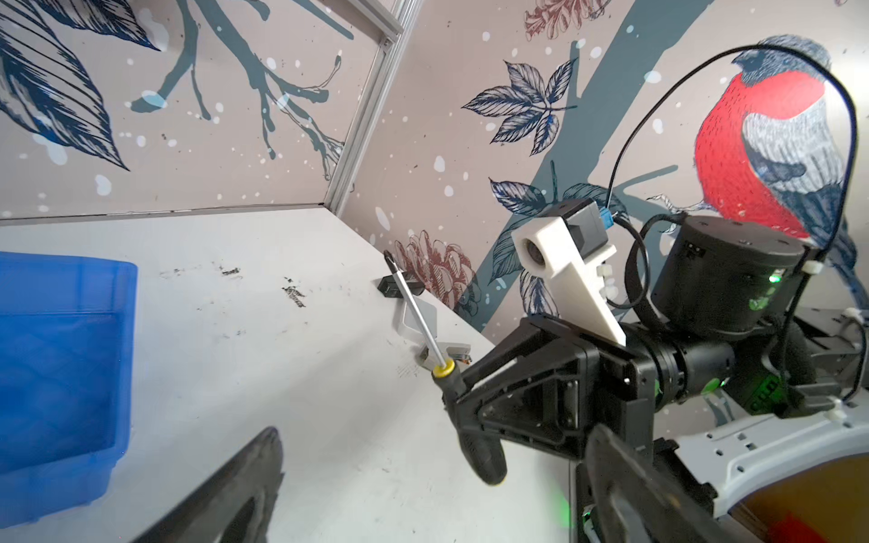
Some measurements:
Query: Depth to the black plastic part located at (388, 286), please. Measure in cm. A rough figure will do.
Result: 59
